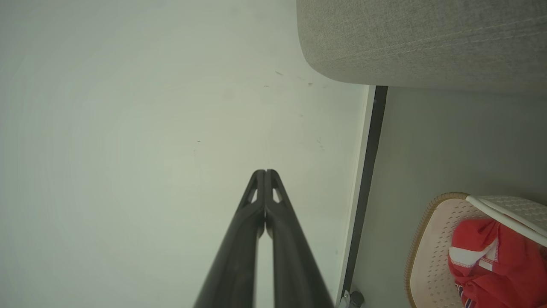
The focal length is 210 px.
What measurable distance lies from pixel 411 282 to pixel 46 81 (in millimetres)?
1000

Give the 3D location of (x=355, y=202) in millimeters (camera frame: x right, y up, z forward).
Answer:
(319, -124, 809)

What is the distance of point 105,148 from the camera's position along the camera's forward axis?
59.7 centimetres

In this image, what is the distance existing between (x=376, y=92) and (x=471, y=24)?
557 mm

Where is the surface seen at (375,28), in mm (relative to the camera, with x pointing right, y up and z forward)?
(100, 138, 199)

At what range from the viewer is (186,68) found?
0.547 metres

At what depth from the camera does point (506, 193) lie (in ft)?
1.205

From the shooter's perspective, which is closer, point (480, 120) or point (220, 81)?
point (480, 120)

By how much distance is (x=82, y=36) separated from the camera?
47.5 cm

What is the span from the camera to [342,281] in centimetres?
100.3

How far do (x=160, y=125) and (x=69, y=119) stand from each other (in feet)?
0.778

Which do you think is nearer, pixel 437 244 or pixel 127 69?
pixel 437 244

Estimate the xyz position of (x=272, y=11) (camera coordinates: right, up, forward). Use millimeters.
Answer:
(-1, 400, 518)

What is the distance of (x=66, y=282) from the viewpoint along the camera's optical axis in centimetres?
78.1

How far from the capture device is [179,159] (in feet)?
2.129

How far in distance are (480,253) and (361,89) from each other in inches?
19.28

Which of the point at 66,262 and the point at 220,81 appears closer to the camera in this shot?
the point at 220,81

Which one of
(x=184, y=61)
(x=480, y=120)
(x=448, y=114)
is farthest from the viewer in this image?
(x=184, y=61)

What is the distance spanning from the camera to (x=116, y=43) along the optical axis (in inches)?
19.57

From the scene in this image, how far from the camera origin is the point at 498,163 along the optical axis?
1.231 feet

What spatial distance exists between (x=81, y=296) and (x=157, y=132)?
2.658ft

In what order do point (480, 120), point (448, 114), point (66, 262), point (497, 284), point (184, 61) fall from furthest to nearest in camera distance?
point (66, 262)
point (184, 61)
point (448, 114)
point (480, 120)
point (497, 284)

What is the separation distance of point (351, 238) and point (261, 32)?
821mm
